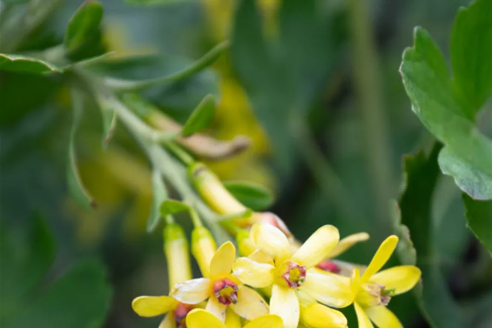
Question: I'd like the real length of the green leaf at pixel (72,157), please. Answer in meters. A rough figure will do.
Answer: About 0.02 m.

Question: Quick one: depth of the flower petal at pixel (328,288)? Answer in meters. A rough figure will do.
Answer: About 0.11 m.

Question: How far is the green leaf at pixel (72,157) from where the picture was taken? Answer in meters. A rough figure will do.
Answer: About 0.13 m.

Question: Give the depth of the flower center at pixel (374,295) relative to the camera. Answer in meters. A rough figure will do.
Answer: About 0.11 m.

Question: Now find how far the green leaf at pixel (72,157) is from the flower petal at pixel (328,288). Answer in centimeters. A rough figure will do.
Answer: About 5 cm.

